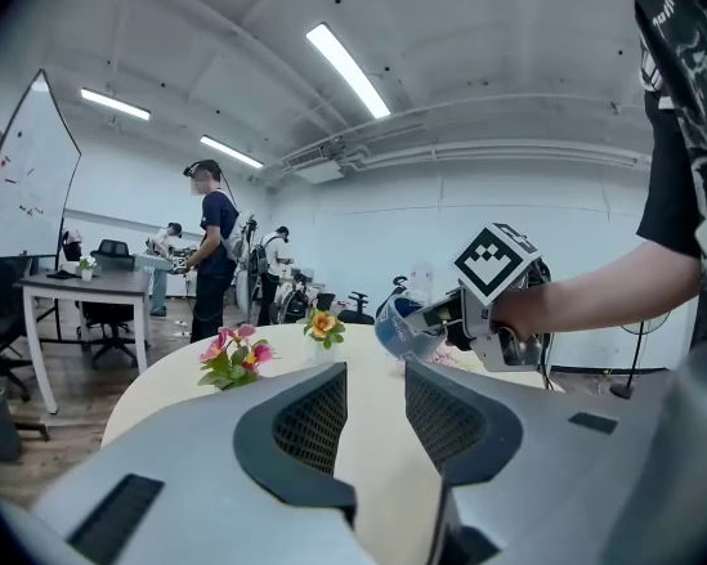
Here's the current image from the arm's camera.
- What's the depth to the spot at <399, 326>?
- about 23.9 centimeters
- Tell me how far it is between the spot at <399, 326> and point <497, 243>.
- about 15.0 centimeters
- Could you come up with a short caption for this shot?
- Grippers at work over a flower-decorated table
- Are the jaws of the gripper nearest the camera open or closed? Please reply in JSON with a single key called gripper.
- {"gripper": "open"}
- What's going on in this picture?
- A gripper reaches over a pale round table with small flower arrangements while someone's arm works a second device with a black-and-white marker cube, and other people stand around the room behind.
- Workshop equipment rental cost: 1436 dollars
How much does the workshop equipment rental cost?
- The workshop equipment rental costs 1436 dollars.
